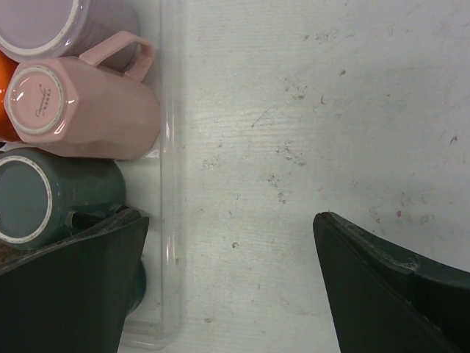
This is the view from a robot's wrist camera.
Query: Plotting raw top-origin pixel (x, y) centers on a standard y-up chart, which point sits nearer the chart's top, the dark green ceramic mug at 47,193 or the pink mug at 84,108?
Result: The dark green ceramic mug
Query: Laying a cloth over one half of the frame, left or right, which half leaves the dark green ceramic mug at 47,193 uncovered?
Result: Right
